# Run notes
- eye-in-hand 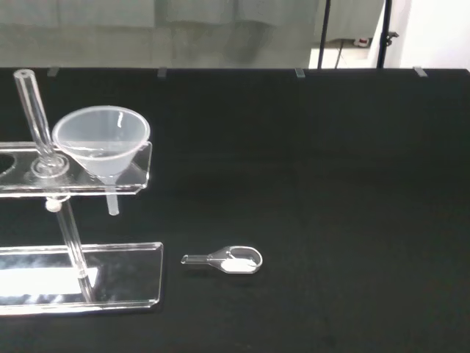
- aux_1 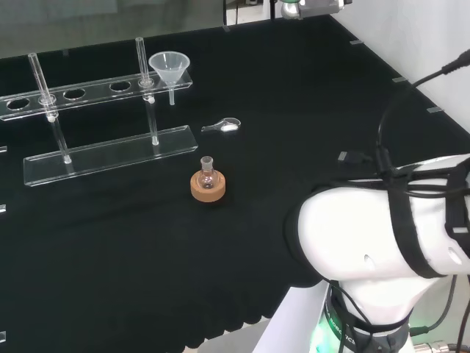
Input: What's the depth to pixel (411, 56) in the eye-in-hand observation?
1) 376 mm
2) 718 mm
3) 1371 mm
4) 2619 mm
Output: 3
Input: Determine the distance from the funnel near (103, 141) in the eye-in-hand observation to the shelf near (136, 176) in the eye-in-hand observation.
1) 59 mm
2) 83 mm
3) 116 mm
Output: 1
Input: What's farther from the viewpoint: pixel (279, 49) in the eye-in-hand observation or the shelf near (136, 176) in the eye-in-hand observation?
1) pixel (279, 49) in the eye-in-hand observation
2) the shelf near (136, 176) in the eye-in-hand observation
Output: 1
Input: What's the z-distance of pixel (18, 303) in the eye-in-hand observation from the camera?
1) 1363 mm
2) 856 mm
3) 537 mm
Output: 3
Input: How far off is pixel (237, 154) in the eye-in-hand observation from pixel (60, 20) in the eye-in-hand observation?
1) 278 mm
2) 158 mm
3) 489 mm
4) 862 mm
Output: 4
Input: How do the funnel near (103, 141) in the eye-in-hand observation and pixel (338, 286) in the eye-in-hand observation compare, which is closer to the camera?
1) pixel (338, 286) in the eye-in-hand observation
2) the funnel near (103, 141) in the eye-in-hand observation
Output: 2
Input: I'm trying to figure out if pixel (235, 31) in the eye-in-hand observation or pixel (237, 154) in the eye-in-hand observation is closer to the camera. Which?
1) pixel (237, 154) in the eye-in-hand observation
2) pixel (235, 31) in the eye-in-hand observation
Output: 1
